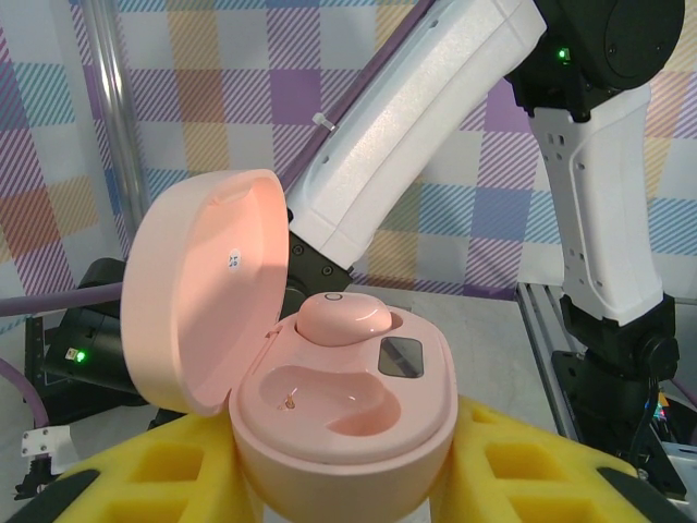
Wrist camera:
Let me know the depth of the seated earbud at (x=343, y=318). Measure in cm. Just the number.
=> 8.8
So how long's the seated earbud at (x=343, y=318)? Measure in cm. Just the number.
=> 2.0
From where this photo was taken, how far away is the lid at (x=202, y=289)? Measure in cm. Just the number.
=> 7.6
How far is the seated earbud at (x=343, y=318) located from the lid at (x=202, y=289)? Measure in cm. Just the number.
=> 2.9
